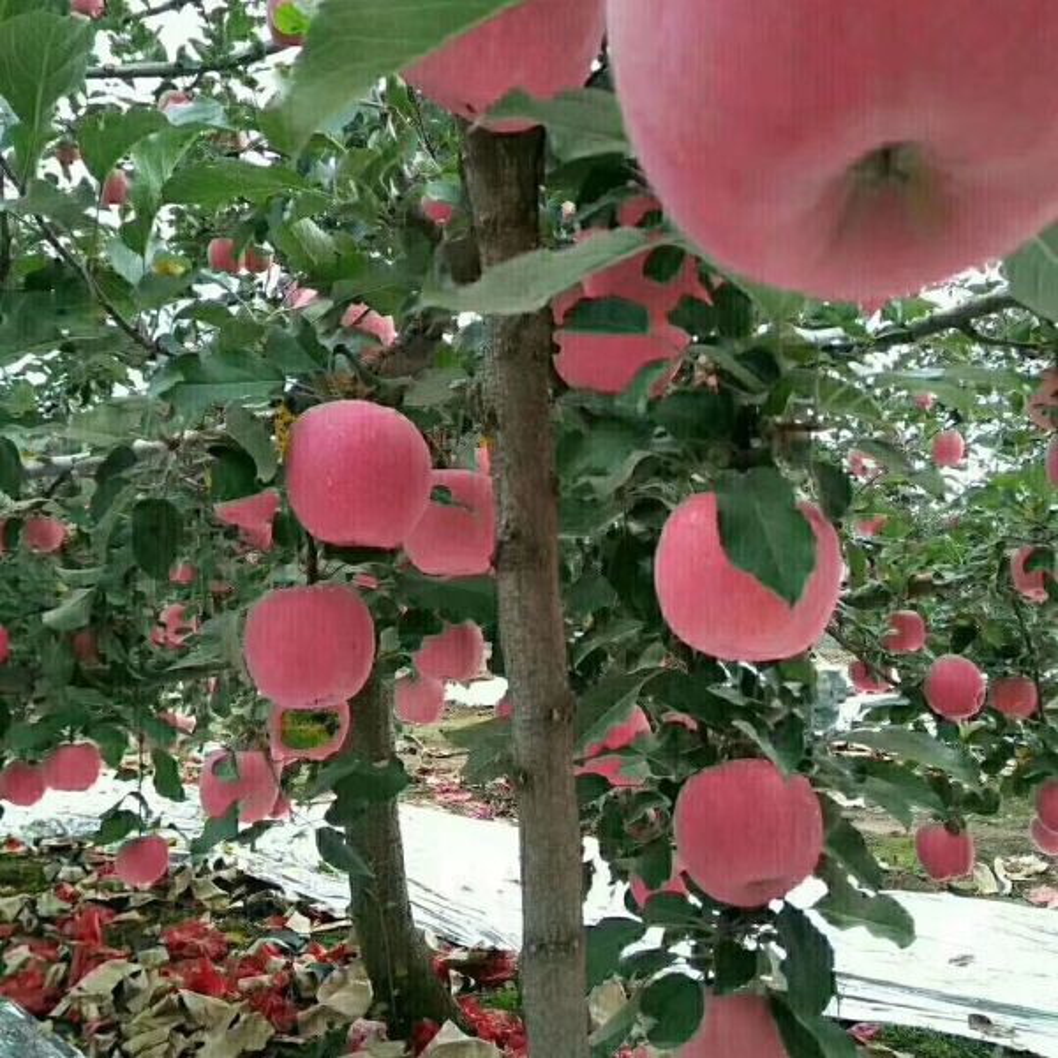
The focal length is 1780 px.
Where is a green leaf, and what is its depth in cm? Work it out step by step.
Location: (540, 275)
Endpoints: (424, 304), (674, 237)
Size in pixels = √((674 − 424)² + (304 − 237)²) = 259 px
True size ≈ 8.8 cm
Distance = focal length × true size / size in pixels = 1780 × 8.8 / 259 = 60.5 cm
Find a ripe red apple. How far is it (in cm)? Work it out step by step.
Location: (737, 593)
Endpoints: (655, 563), (829, 619)
Size in pixels = √((829 − 655)² + (619 − 563)²) = 183 px
True size ≈ 8.0 cm
Distance = focal length × true size / size in pixels = 1780 × 8.0 / 183 = 77.8 cm
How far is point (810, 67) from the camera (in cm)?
52.3
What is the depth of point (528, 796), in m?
0.808
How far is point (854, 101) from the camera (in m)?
0.526
